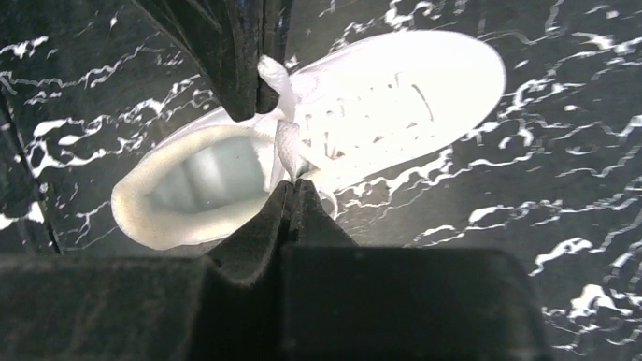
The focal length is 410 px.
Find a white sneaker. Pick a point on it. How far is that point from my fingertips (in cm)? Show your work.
Where the fingertips would meet: at (294, 188), depth ~ 14.9 cm
White sneaker: at (392, 96), depth ~ 26.4 cm
Ahead = object depth - fingertip depth = 26.4 - 14.9 = 11.5 cm
Right of the fingertips ~ 5.8 cm
Down from the fingertips ~ -4.6 cm
Total distance = sqrt(ahead**2 + right**2 + down**2) = sqrt(11.5**2 + 5.8**2 + (-4.6)**2) = 13.7 cm
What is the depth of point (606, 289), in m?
0.361
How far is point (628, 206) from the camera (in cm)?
36.1
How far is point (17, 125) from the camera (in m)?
0.314
